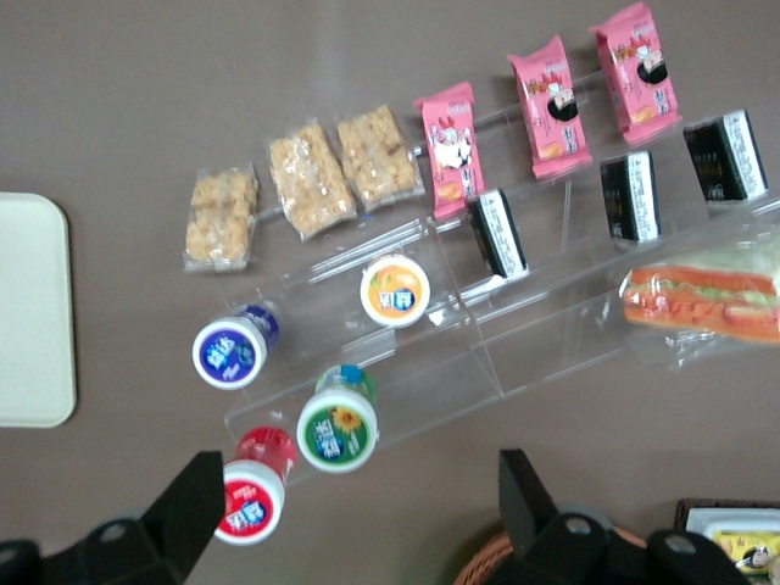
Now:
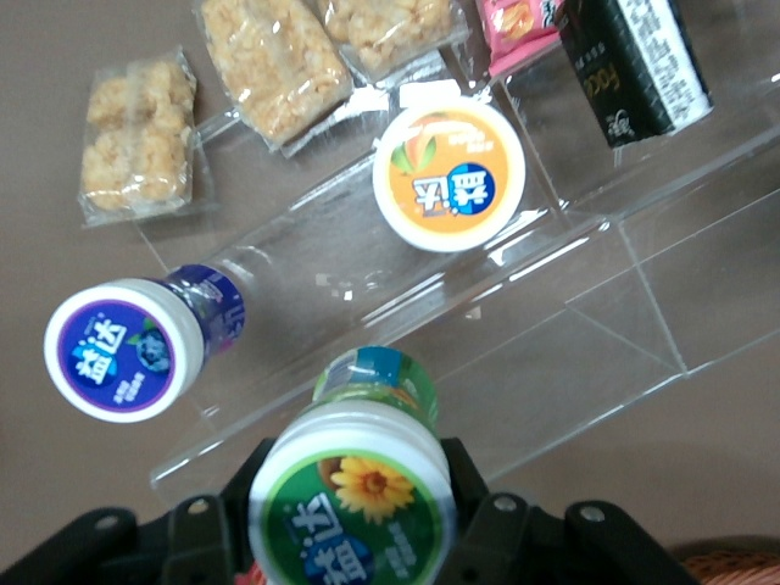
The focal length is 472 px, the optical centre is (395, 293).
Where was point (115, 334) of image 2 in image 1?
[228, 344]
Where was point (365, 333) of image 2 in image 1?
[343, 355]
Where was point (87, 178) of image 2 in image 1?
[189, 241]
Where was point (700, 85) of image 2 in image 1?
[520, 259]
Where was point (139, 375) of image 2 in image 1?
[236, 365]
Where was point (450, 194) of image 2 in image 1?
[394, 300]
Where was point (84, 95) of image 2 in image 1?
[184, 181]
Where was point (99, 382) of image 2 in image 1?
[216, 366]
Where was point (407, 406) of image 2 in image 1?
[363, 393]
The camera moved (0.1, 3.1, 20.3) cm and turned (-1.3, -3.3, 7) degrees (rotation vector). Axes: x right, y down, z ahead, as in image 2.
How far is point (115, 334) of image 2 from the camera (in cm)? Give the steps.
In image 1: (228, 344)
Lens distortion: small
With the camera's turn undone = (228, 344) rotated by (1.3, 3.3, -7) degrees = (265, 350)
Parallax in x = 265 - 115 = 150 px
Pixels from centre = 265 - 395 = -130 px
Depth = (focal length · move right - pixels from centre · move ahead) / parallax = (472 · 0.1 - (-130) · 20.3) / 150 = (47.2 - (-2639)) / 150 = 2686.2 / 150 = 17.9 cm
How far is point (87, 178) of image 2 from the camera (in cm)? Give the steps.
In image 1: (189, 241)
Lens distortion: small
With the camera's turn undone = (189, 241) rotated by (1.3, 3.3, -7) degrees = (215, 255)
Parallax in x = 215 - 87 = 128 px
Pixels from centre = 215 - 395 = -180 px
Depth = (focal length · move right - pixels from centre · move ahead) / parallax = (472 · 0.1 - (-180) · 20.3) / 128 = (47.2 - (-3654)) / 128 = 3701.2 / 128 = 28.9 cm
